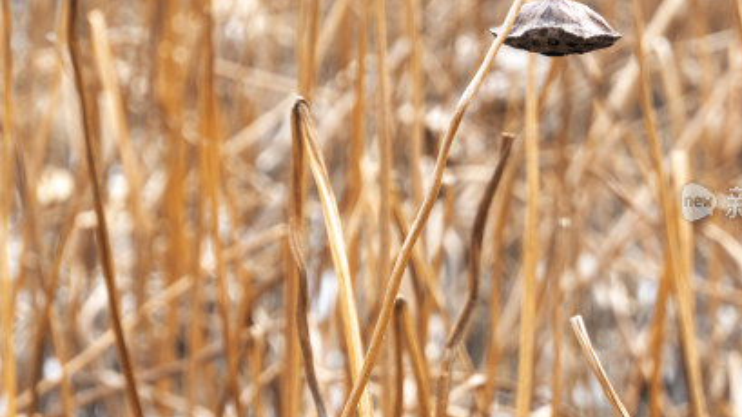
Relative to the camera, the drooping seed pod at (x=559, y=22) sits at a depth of 155 cm.
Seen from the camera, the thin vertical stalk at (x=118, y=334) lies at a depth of 177 cm.
